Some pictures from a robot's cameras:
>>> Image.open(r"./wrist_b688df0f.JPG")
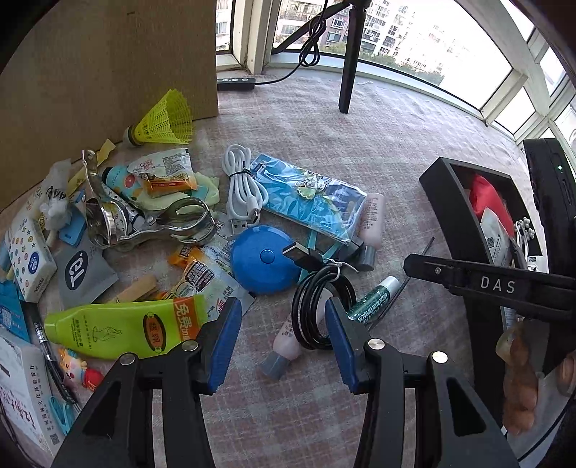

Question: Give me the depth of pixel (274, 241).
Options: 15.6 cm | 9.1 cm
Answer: 15.6 cm

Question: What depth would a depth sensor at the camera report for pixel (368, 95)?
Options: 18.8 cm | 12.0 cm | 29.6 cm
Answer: 29.6 cm

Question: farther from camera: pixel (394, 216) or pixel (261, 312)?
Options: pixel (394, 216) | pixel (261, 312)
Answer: pixel (394, 216)

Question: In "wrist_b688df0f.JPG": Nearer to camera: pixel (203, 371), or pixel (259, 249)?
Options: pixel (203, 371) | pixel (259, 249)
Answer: pixel (203, 371)

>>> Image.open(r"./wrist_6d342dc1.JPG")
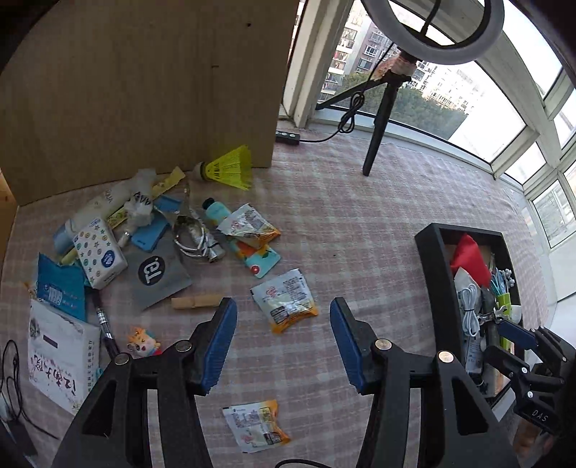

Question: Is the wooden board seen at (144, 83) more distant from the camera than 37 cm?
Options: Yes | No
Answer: No

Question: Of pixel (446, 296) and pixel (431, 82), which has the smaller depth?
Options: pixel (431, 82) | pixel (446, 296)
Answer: pixel (446, 296)

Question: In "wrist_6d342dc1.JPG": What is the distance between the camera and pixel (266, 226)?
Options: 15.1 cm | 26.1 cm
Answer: 26.1 cm

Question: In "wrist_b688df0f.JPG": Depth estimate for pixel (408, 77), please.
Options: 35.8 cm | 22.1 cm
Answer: 35.8 cm

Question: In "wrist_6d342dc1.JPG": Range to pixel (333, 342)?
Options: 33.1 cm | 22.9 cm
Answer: 22.9 cm

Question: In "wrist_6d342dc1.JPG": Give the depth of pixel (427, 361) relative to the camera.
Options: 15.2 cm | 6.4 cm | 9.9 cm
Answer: 6.4 cm

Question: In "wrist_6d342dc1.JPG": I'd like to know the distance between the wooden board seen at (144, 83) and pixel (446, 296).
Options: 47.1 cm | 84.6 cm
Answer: 47.1 cm

